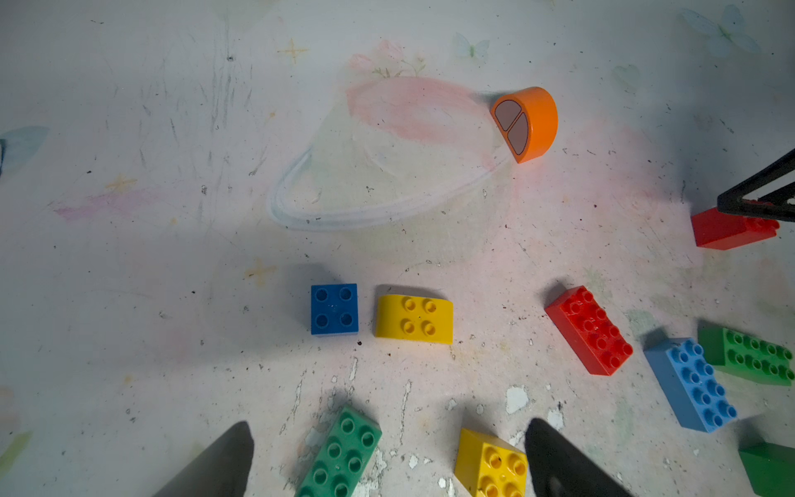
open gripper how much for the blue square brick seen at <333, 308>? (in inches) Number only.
1.2
